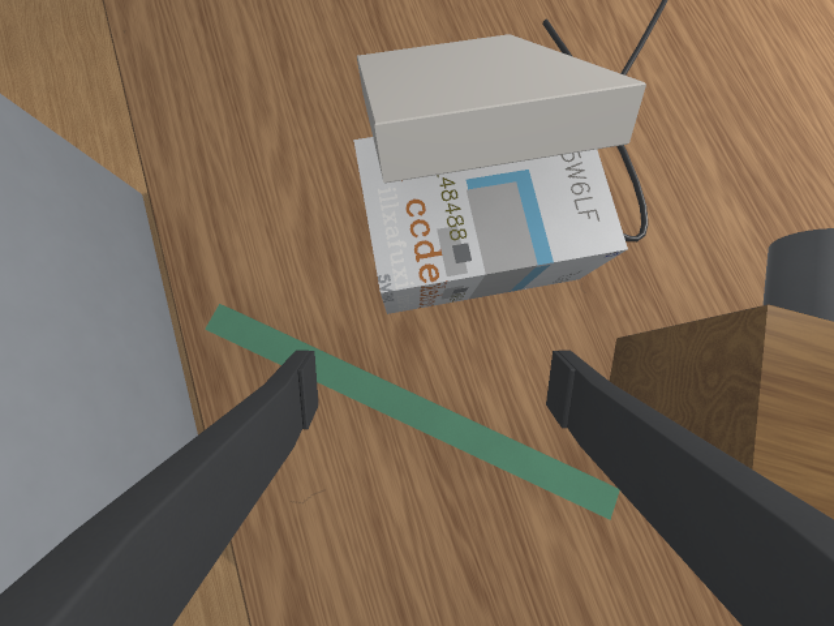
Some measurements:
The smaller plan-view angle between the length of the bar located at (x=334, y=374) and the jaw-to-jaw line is 24°.
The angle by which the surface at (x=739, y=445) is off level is 90°.
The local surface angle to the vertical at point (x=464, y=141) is 36°.
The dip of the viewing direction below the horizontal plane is 79°.
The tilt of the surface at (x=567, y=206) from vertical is 90°.
